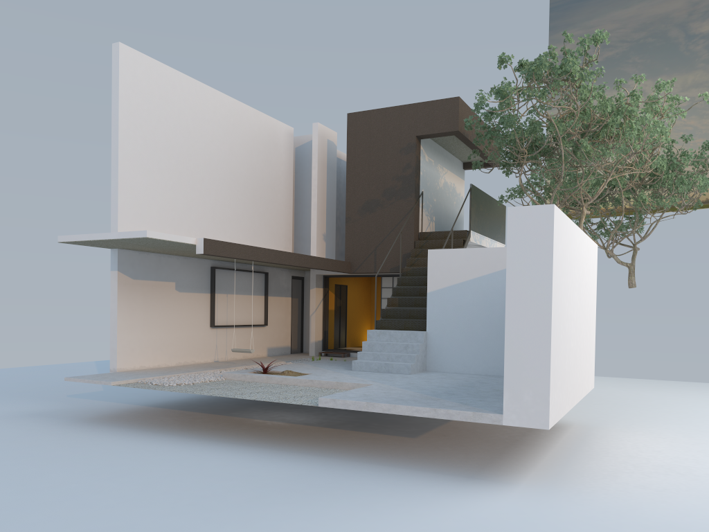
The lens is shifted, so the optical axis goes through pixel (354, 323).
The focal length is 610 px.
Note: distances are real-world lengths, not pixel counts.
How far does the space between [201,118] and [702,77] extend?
17546mm

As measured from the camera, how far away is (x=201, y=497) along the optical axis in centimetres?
600

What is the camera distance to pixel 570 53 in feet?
33.2

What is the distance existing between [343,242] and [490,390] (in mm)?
10296

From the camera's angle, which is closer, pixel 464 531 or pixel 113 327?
pixel 464 531

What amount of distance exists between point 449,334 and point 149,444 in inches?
217

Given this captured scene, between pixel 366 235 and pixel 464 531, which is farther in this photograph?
pixel 366 235

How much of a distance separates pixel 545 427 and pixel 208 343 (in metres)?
8.34

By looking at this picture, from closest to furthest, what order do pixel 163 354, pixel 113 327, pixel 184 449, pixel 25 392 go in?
pixel 184 449
pixel 113 327
pixel 163 354
pixel 25 392

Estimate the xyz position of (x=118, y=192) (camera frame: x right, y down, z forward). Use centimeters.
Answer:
(-416, -232, 1078)

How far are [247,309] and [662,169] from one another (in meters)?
11.4

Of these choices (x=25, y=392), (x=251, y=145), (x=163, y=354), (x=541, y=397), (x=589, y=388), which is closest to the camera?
(x=541, y=397)

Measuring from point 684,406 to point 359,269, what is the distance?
7.49 metres

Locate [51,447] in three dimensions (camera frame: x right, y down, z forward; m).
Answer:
(-3.98, 1.62, 8.03)

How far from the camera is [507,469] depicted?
727cm

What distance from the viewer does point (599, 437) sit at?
9238mm

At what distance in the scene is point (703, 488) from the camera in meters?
6.59

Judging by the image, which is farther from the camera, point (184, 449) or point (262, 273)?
point (262, 273)

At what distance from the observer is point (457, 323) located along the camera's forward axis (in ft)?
36.2

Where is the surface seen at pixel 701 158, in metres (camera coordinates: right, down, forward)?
(9.04, -4.30, 15.95)

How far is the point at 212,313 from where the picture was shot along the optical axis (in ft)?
42.6

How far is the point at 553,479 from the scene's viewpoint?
685 cm

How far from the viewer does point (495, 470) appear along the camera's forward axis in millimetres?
7229
